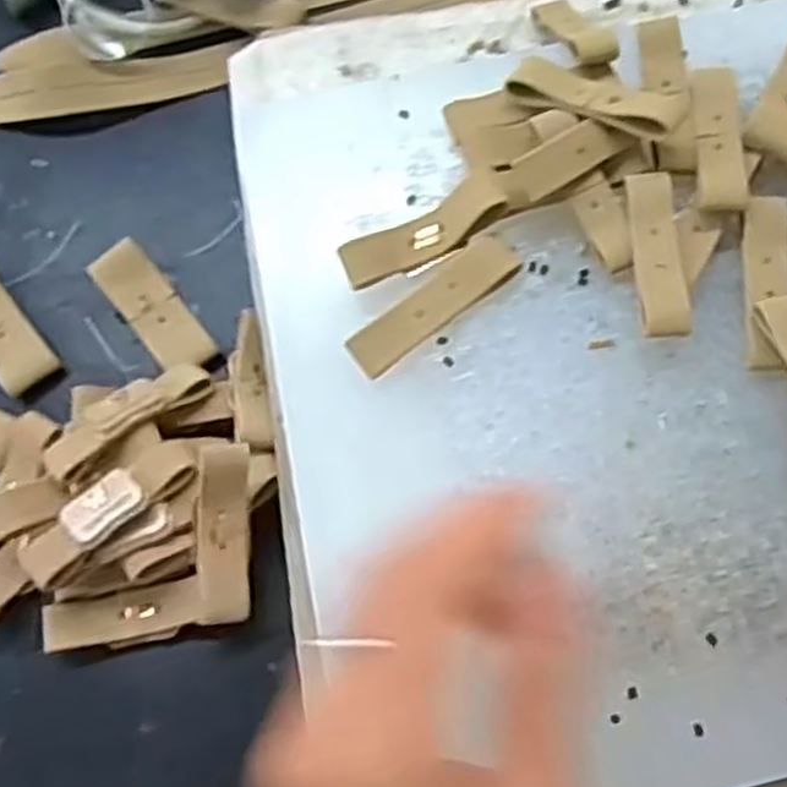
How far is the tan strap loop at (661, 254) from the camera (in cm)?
31.0
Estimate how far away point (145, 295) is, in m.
0.35
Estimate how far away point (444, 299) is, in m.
0.31
